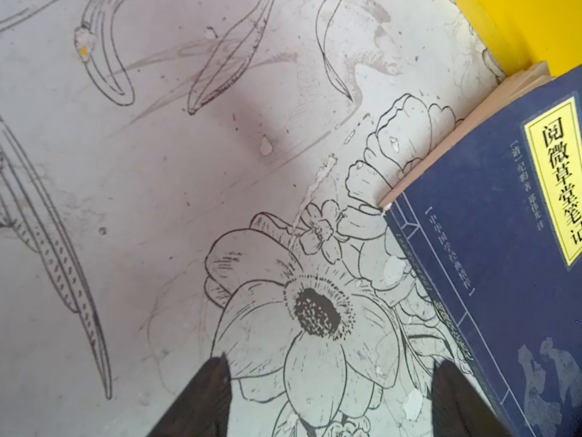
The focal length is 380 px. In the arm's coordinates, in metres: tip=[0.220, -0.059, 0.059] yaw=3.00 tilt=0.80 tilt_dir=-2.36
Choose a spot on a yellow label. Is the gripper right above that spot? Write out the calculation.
Yellow label: pixel (553, 136)
Going straight down, the gripper lands at: (246, 333)
Error right in the image ≈ 0.157 m
Error up in the image ≈ 0.078 m
Image right, in the arm's axes = (cos(yaw), sin(yaw)) = (cos(3.00), sin(3.00)) = (-0.990, 0.141)
Image up, in the arm's axes = (-sin(yaw), cos(yaw)) = (-0.141, -0.990)
Move = error right · image right + error up · image up = 0.157 · (-0.990, 0.141) + 0.078 · (-0.141, -0.990) = (-0.166, -0.055) m
Target = tip + move = (0.220, -0.059) + (-0.166, -0.055) = (0.054, -0.114) m
Length of the move = √((-0.166)² + (-0.055)²) = 0.175 m
Lined up (within 0.02 m)? 0.175 ≥ 0.02, so no
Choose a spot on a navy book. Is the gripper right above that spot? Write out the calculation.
Navy book: pixel (504, 217)
Going straight down, the gripper lands at: (246, 333)
Error right in the image ≈ 0.134 m
Error up in the image ≈ 0.038 m
Image right, in the arm's axes = (cos(yaw), sin(yaw)) = (cos(3.00), sin(3.00)) = (-0.990, 0.141)
Image up, in the arm's axes = (-sin(yaw), cos(yaw)) = (-0.141, -0.990)
Move = error right · image right + error up · image up = 0.134 · (-0.990, 0.141) + 0.038 · (-0.141, -0.990) = (-0.138, -0.019) m
Target = tip + move = (0.220, -0.059) + (-0.138, -0.019) = (0.082, -0.078) m
Length of the move = √((-0.138)² + (-0.019)²) = 0.139 m
Lined up (within 0.02 m)? 0.139 ≥ 0.02, so no
